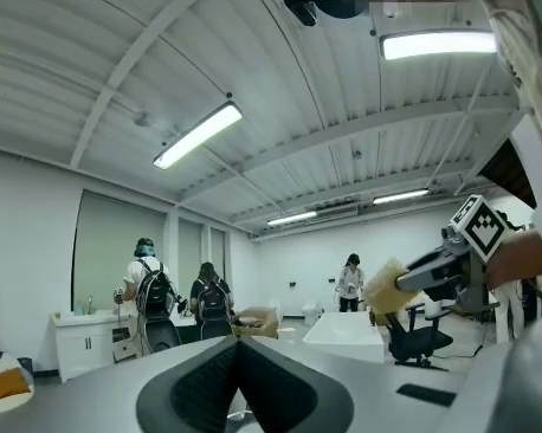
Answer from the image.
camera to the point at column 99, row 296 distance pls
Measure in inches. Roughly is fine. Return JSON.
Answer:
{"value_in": 62}
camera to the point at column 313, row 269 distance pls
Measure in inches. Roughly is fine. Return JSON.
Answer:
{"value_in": 193}
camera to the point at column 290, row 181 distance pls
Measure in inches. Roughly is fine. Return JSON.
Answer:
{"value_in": 133}
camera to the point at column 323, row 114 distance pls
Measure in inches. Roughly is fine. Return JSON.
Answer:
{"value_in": 78}
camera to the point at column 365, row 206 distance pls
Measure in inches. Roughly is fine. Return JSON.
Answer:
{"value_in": 177}
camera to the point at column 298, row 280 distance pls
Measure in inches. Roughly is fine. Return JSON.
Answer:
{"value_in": 195}
